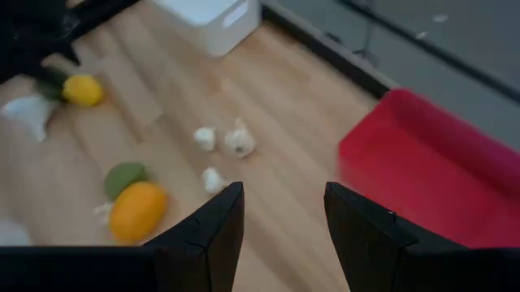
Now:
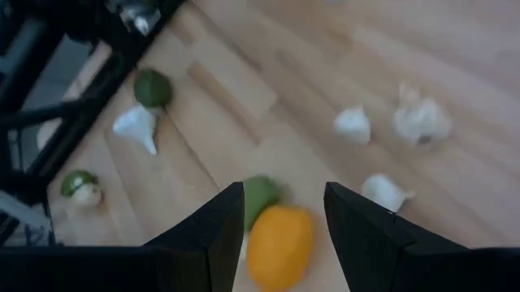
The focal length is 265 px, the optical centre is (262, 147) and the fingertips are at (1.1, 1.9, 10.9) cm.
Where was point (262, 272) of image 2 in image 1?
[120, 227]
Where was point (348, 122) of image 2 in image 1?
[202, 135]
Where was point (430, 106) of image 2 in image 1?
[243, 130]
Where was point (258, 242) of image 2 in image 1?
[121, 206]
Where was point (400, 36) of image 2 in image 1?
[246, 90]
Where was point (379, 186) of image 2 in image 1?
[210, 174]
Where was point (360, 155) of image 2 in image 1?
[205, 156]
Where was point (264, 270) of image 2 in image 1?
[121, 224]
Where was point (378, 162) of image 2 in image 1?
[214, 161]
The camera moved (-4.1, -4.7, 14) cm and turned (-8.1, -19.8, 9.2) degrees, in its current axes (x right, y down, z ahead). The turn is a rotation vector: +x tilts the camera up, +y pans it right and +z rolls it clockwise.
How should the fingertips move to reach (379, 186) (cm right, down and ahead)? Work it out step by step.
In image 1: (210, 174)
Lens distortion: small
With the camera's turn undone = (210, 174) rotated by (8.1, 19.8, -9.2) degrees = (304, 137)
Parallax in x = 304 - 379 = -75 px
Pixels from centre = 304 - 262 = 42 px
Depth = (focal length × move right - pixels from centre × move ahead) / parallax = (265 × (-4.1) - 42 × 14) / (-75) = (-1086.5 - 588) / (-75) = -1674.5 / (-75) = 22.3 cm
Right of the camera = (x - centre x) × depth / focal length = (379 - 262) × 22.3 / 265 = 9.8 cm
Down from the camera = (y - centre y) × depth / focal length = (186 - 147) × 22.3 / 265 = 3.3 cm
Offset = (right, down, depth) - fingertips = (9.8, 3.3, 22.3) - (1.1, 1.9, 10.9) = (8.7, 1.4, 11.4) cm
Between the fingers? no
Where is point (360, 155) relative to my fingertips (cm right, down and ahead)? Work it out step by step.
In image 1: (205, 156)
Lens distortion: small
With the camera's turn undone = (205, 156) rotated by (8.1, 19.8, -9.2) degrees = (296, 120)
Parallax in x = 296 - 360 = -64 px
Pixels from centre = 296 - 262 = 34 px
Depth = (focal length × move right - pixels from centre × move ahead) / parallax = (265 × (-4.1) - 34 × 14) / (-64) = (-1086.5 - 476) / (-64) = -1562.5 / (-64) = 24.4 cm
Right of the camera = (x - centre x) × depth / focal length = (360 - 262) × 24.4 / 265 = 9.0 cm
Down from the camera = (y - centre y) × depth / focal length = (155 - 147) × 24.4 / 265 = 0.7 cm
Offset = (right, down, depth) - fingertips = (9.0, 0.7, 24.4) - (1.1, 1.9, 10.9) = (7.9, -1.2, 13.5) cm
Between the fingers? no
